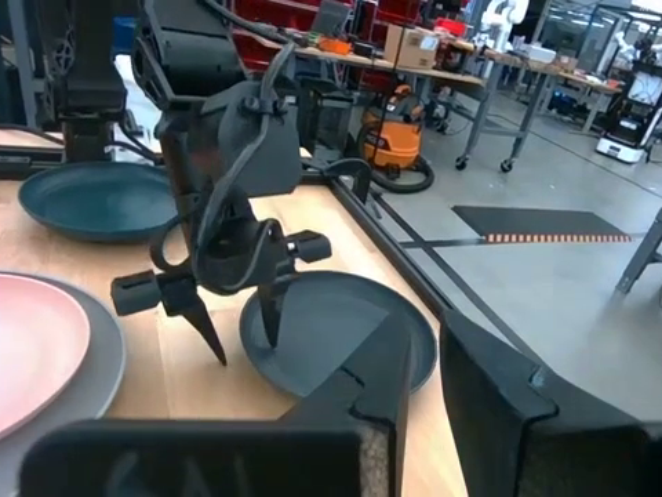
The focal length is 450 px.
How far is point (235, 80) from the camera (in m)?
0.346
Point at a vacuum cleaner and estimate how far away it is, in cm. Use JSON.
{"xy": [393, 118], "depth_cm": 311.4}
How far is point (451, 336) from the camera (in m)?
0.091
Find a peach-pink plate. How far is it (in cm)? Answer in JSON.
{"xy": [10, 322], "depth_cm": 36.9}
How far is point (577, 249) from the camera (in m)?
2.898
